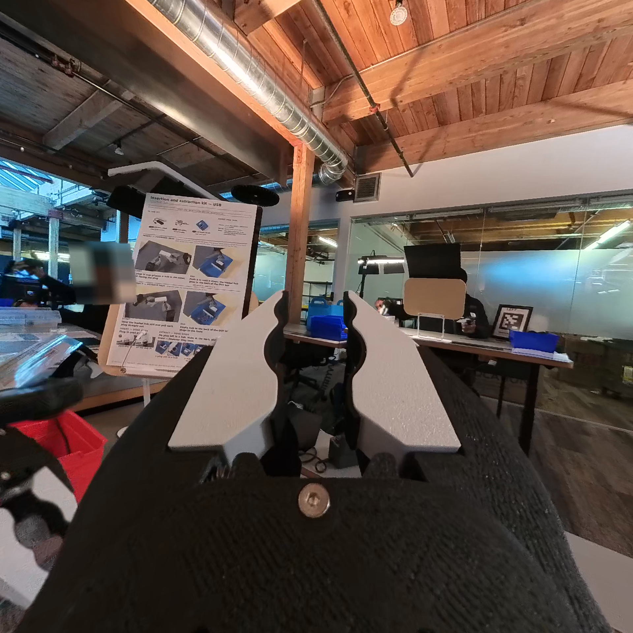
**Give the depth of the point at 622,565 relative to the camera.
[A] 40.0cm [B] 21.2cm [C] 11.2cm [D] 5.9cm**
[A] 40.0cm

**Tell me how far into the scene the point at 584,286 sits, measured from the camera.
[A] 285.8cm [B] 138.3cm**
[A] 285.8cm

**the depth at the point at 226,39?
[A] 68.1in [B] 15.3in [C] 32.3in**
[A] 68.1in

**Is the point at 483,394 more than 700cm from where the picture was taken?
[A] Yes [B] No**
[B] No

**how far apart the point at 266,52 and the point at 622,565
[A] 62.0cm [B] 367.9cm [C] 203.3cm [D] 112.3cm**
[B] 367.9cm

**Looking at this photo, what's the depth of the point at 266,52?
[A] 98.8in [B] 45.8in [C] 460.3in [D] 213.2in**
[A] 98.8in

